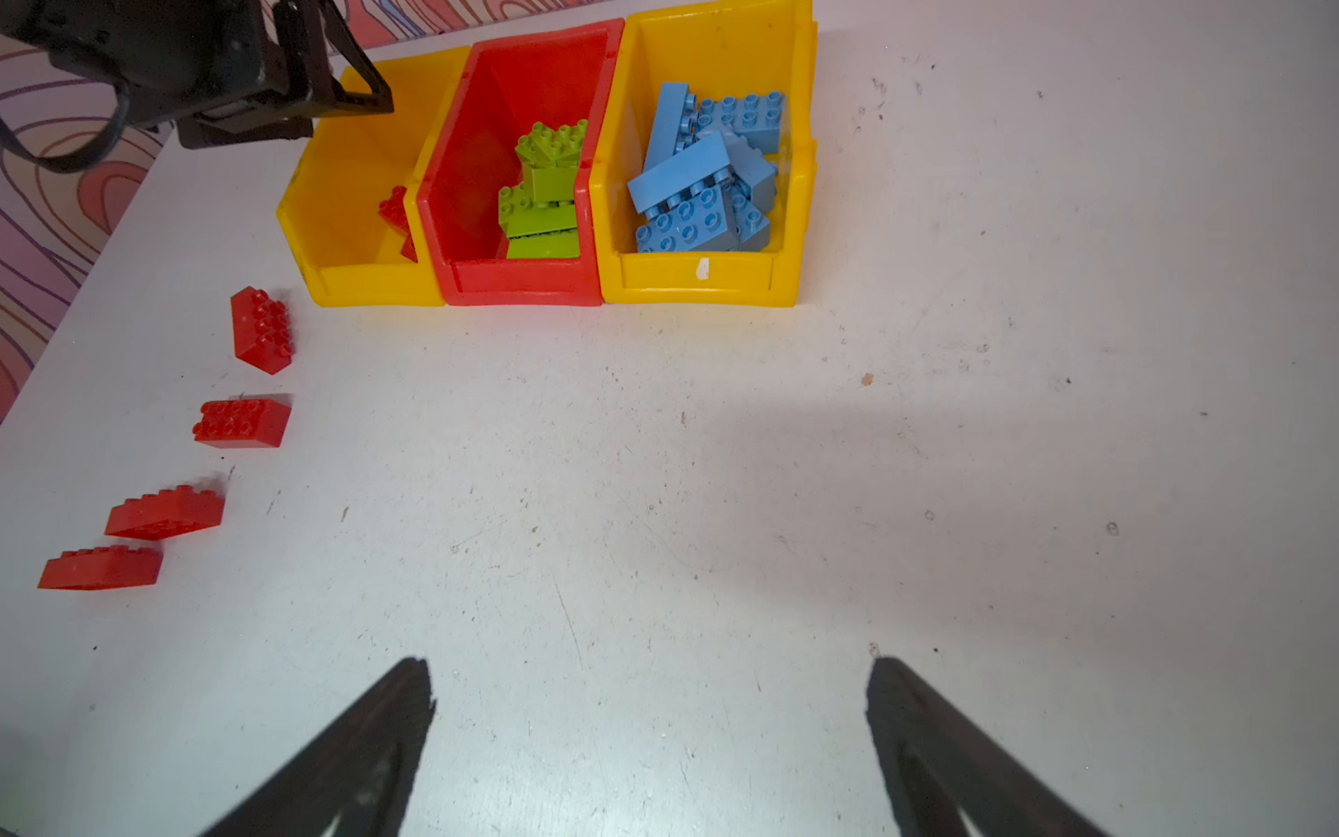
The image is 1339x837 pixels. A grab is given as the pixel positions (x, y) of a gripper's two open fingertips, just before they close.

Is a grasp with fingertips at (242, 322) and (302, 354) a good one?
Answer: Yes

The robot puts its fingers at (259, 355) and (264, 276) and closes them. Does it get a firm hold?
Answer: No

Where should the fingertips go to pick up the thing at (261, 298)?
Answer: [[275, 374], [275, 297]]

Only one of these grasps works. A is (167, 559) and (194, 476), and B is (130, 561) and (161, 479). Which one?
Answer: A

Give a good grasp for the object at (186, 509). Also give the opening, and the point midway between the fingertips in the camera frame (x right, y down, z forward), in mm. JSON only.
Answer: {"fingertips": [[167, 483], [194, 557]], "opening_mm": 76, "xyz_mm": [-353, 74, 356]}

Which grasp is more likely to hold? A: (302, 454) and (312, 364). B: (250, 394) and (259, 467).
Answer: B

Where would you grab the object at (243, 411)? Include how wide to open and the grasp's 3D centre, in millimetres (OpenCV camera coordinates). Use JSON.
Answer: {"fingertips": [[236, 462], [259, 395]], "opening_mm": 53, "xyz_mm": [-315, 10, 374]}

